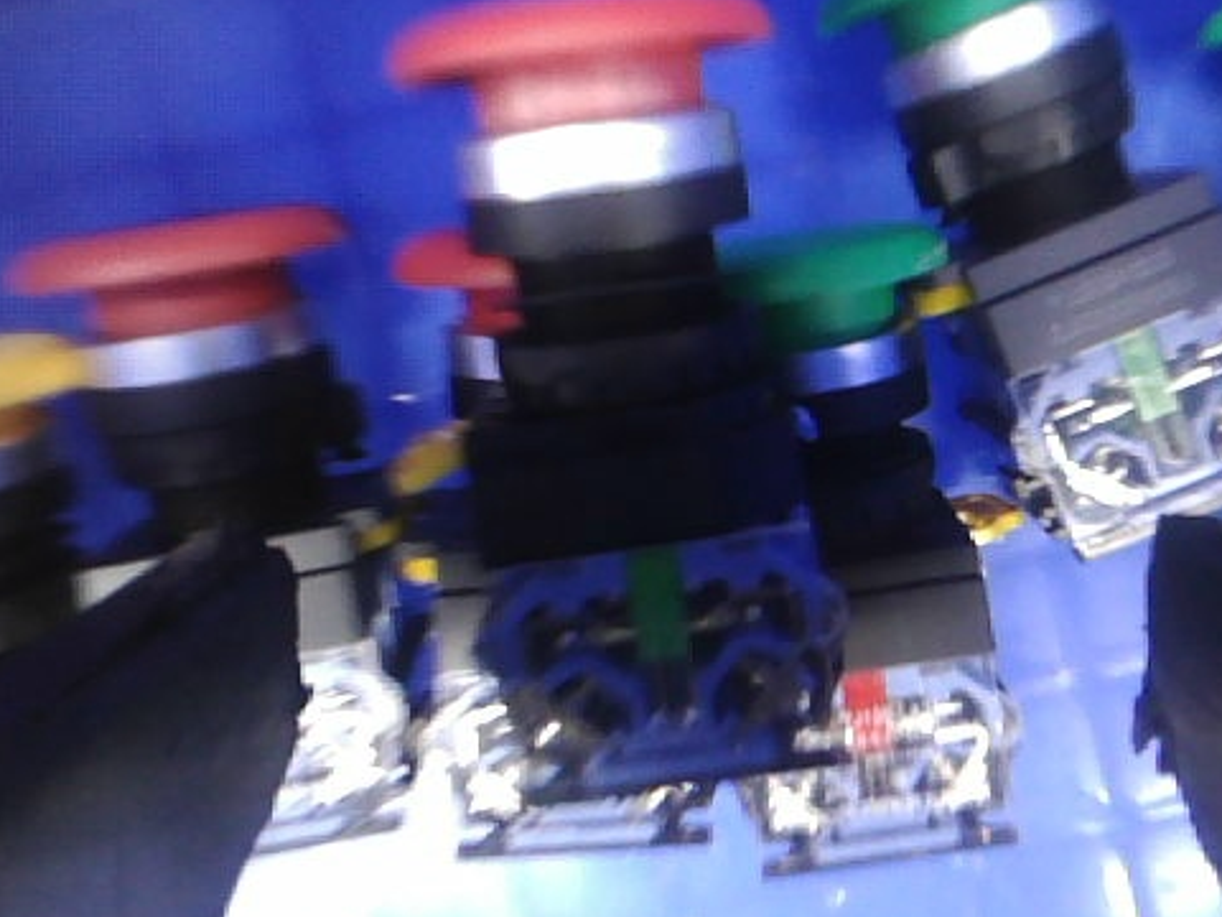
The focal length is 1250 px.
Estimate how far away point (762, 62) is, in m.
0.176
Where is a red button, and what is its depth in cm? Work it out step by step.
Location: (202, 273)
Edge pixels: (171, 222), (188, 330)
Apparent size = √((188 - 171)² + (330 - 222)²) = 109 px
True size ≈ 1.3 cm
Depth = focal length × true size / apparent size = 1250 × 1.3 / 109 = 14.9 cm
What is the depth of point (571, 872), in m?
0.182
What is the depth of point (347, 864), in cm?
18.0
